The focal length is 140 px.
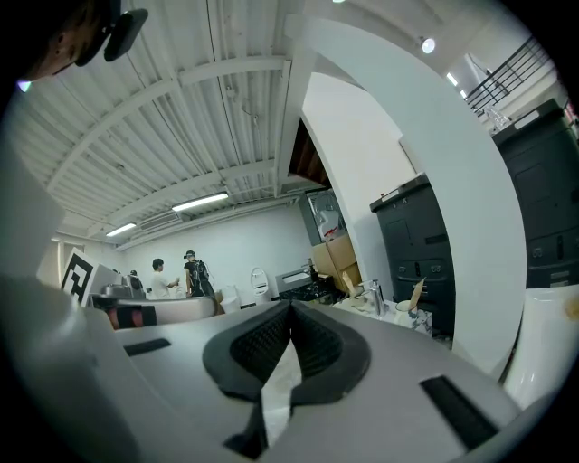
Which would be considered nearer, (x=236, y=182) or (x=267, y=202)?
(x=236, y=182)

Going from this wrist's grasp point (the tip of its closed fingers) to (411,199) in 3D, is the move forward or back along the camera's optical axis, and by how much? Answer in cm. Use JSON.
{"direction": "forward", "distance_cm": 48.6}

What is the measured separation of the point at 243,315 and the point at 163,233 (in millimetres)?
4331

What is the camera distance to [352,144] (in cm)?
124.5

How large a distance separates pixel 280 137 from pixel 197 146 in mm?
1221

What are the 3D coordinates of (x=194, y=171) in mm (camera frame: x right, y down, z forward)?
(-1694, -1075, 2006)

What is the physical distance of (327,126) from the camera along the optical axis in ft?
4.09

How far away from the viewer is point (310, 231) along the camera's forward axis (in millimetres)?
2205

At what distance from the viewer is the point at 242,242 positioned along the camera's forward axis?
346.8cm

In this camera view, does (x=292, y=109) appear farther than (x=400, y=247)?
Yes

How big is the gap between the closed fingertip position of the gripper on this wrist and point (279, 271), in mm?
3509

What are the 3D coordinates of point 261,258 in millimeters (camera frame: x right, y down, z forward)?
(-771, 686, 3466)

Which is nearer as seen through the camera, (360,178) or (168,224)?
(360,178)

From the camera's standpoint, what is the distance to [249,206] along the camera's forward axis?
348.8 cm

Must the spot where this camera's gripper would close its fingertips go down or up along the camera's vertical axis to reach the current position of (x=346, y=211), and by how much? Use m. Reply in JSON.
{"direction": "up", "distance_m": 0.227}

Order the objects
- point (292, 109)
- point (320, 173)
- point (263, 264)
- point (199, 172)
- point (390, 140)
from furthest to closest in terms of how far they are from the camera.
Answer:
1. point (263, 264)
2. point (320, 173)
3. point (199, 172)
4. point (390, 140)
5. point (292, 109)

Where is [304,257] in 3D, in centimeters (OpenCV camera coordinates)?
(37.0, 68.1, 359.5)

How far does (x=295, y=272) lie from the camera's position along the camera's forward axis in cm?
188.6

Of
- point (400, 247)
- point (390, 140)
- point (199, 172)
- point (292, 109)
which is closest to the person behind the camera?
point (400, 247)

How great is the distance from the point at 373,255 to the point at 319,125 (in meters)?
1.42

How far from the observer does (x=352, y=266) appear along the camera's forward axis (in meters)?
1.11

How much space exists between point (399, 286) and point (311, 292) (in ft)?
2.25

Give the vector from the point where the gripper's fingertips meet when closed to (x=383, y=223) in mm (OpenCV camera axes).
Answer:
(648, -109, 731)

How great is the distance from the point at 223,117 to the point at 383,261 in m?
2.37

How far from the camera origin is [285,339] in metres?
0.09

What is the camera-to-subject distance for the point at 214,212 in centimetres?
351.9

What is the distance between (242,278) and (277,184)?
2465 millimetres
